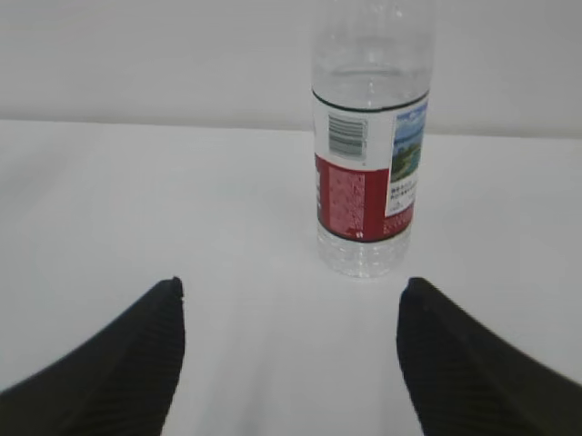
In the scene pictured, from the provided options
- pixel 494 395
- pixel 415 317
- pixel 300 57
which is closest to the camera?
pixel 494 395

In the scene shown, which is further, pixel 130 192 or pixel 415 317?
pixel 130 192

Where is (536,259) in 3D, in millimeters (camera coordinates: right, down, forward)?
(160, 38, 295)

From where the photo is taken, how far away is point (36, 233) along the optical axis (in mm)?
352

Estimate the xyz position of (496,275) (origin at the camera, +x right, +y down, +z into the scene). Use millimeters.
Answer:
(130, 47, 286)

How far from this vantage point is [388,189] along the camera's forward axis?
0.25 metres

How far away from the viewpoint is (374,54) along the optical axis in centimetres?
21.1

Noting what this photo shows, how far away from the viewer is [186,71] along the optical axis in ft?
1.54

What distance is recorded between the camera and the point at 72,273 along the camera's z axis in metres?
0.31

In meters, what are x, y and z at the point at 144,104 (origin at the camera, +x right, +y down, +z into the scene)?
(-0.167, -0.110, 0.505)

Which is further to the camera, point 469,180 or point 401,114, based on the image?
point 469,180

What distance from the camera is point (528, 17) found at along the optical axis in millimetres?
382

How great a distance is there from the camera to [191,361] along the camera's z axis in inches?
9.83

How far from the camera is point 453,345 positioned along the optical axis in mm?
87

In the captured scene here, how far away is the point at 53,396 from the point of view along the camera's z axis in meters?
0.07

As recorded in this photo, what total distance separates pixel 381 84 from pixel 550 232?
188mm

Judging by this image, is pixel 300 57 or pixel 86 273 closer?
pixel 86 273

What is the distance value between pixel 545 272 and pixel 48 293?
0.32m

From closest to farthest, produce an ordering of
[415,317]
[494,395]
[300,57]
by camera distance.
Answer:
[494,395] → [415,317] → [300,57]

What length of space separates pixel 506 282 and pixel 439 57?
0.748ft

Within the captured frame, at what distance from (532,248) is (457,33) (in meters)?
0.21

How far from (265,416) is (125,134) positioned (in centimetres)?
35.6

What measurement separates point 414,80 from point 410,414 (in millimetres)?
162
